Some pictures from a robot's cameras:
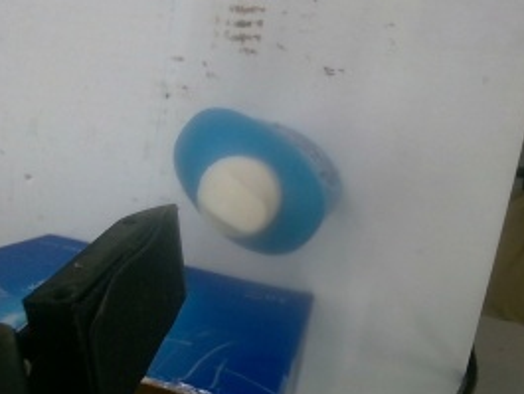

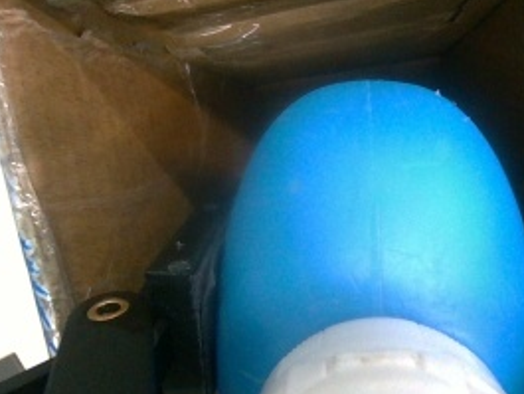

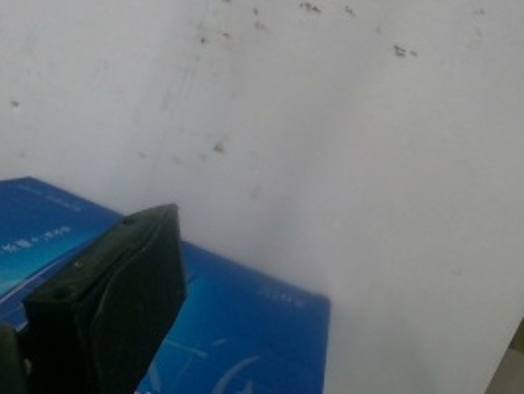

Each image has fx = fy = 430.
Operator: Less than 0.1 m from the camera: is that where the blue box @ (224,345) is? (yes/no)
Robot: No.
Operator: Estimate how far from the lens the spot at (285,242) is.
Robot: 0.321 m.
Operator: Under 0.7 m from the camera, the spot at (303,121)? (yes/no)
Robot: Yes.
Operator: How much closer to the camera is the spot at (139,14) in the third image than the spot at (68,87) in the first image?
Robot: 0.079 m.
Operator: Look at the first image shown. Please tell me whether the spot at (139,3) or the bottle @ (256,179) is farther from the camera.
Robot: The spot at (139,3).
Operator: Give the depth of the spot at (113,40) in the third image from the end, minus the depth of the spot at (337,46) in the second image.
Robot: 0.239 m.
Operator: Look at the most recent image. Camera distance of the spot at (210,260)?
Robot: 0.314 m.
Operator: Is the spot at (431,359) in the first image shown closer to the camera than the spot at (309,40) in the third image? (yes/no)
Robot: No.
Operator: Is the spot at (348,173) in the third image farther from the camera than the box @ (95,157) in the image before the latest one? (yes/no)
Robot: Yes.
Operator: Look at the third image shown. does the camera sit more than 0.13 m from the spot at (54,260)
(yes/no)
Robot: Yes.
